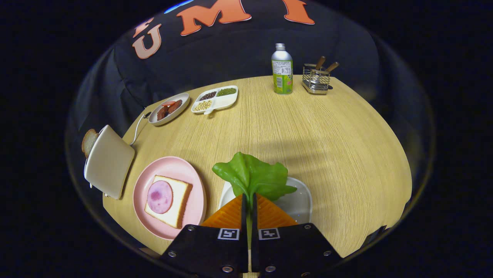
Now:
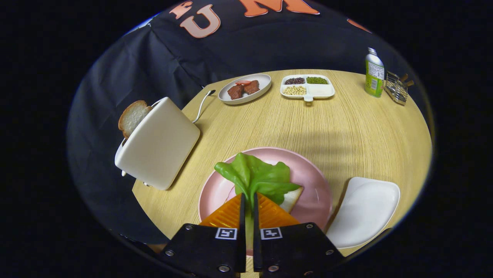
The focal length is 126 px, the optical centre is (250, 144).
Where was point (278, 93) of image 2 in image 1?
[191, 110]
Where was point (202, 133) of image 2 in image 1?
[137, 152]
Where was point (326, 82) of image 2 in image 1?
[235, 91]
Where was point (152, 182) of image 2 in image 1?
[109, 193]
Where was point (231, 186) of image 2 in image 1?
[150, 190]
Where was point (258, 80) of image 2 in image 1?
[181, 100]
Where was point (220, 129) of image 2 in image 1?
[147, 147]
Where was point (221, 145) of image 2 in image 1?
[147, 160]
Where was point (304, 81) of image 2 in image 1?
[215, 94]
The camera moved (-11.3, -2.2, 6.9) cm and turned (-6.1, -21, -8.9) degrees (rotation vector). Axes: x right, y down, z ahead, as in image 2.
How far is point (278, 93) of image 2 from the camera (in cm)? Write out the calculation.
In image 1: (191, 110)
Lens distortion: too large to triangulate
Depth by eye ≈ 35.3 cm
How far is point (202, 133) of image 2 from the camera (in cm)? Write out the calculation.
In image 1: (137, 152)
Lens distortion: too large to triangulate
Depth by eye ≈ 36.3 cm
